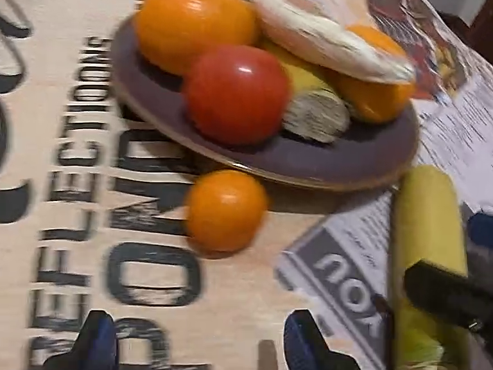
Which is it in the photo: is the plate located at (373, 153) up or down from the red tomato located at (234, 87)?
Down
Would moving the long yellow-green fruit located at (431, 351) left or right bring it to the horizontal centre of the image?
Left
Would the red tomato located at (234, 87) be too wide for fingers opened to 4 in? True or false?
False
